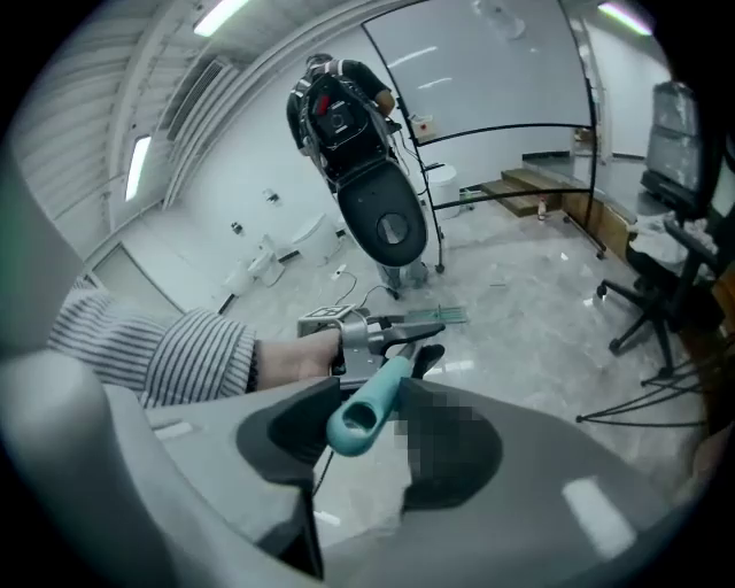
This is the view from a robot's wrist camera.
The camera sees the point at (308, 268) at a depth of 245 cm.
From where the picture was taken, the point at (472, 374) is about 71 cm away.
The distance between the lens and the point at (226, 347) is 12 cm.
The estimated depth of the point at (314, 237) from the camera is 206 cm.
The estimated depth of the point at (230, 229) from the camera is 276 cm.
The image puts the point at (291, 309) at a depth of 186 cm.
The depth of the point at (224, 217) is 260 cm.
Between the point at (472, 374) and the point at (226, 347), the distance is 92 cm.
